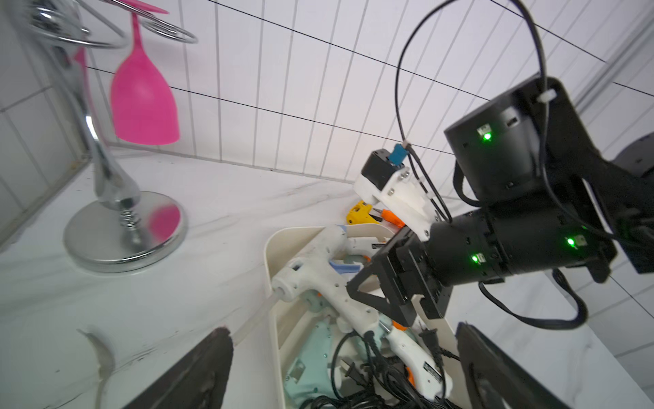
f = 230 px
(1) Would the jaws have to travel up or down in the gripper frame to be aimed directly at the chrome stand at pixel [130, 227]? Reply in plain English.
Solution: In the end effector's frame, pointing straight at the chrome stand at pixel [130, 227] requires the gripper to move down.
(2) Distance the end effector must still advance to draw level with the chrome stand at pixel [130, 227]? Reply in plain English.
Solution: Along where the gripper points, the separation between its tips and the chrome stand at pixel [130, 227] is 9.4 inches.
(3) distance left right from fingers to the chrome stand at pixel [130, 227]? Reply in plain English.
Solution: The arm's lateral step to align the jaws with the chrome stand at pixel [130, 227] is 12.6 inches to the left.
